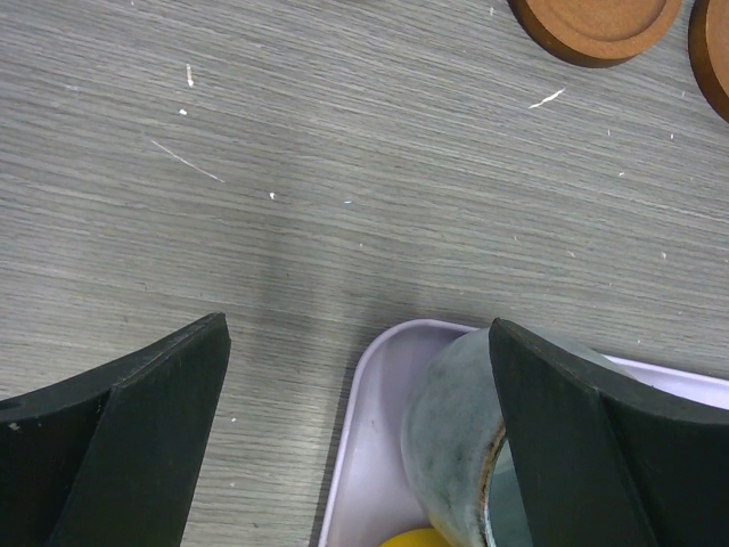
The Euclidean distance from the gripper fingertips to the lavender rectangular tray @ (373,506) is 11.9 centimeters.
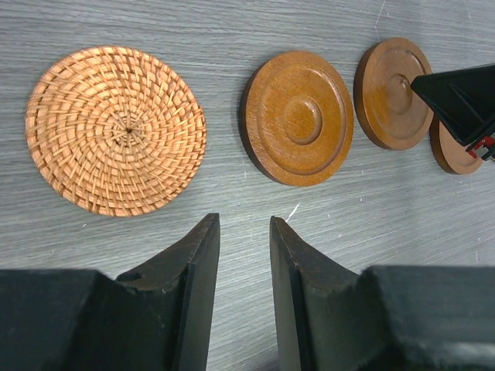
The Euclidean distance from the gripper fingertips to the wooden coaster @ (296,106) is 13.4 centimeters.
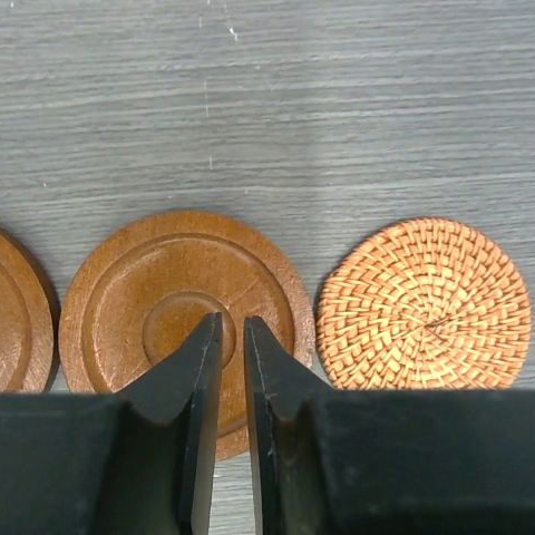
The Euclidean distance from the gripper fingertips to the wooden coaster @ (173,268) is 5.0 centimeters.
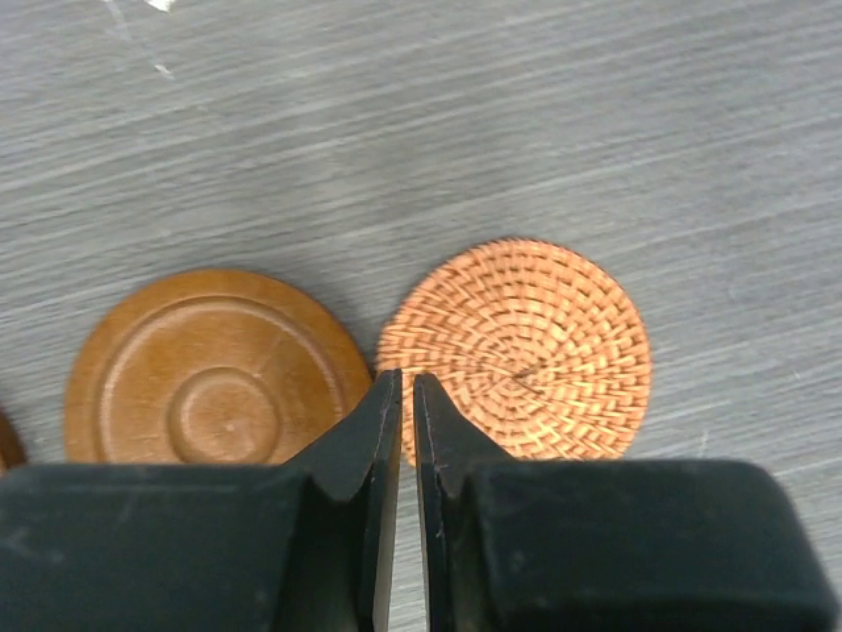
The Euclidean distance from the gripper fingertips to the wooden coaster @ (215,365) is 7.4 centimeters.
